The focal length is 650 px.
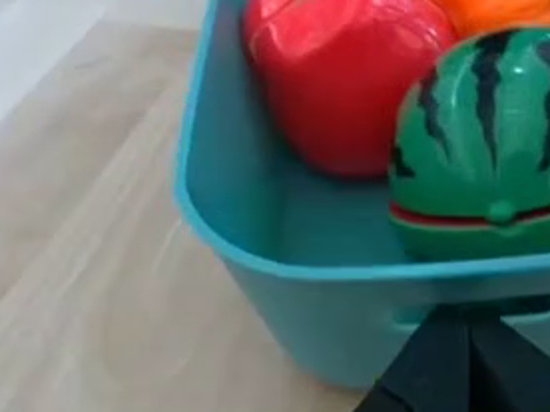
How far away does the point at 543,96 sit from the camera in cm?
12.3

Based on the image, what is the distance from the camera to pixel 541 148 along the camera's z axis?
0.12 m

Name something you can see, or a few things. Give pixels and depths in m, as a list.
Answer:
- striped green melon (525, 134): 0.122 m
- red tomato (345, 54): 0.163 m

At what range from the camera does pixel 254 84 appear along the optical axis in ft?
0.61

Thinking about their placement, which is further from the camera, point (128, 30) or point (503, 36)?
point (128, 30)

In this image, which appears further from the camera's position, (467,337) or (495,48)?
(495,48)

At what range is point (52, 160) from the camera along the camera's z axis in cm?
23.3

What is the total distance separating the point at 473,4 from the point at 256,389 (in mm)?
122

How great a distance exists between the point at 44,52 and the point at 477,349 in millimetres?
241

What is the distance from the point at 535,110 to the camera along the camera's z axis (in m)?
0.12

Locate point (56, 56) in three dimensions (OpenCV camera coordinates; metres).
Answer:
(-0.083, -0.058, 0.276)

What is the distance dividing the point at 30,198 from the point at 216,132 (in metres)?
0.09

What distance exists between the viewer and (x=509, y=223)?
122mm

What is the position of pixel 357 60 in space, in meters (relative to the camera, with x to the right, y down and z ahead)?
(0.021, -0.037, 0.164)

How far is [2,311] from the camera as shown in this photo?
192 mm

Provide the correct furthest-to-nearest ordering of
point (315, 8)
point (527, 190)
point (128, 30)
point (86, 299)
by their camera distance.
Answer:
point (128, 30), point (86, 299), point (315, 8), point (527, 190)

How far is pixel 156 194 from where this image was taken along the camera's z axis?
0.21 metres

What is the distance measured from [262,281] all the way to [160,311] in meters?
0.08
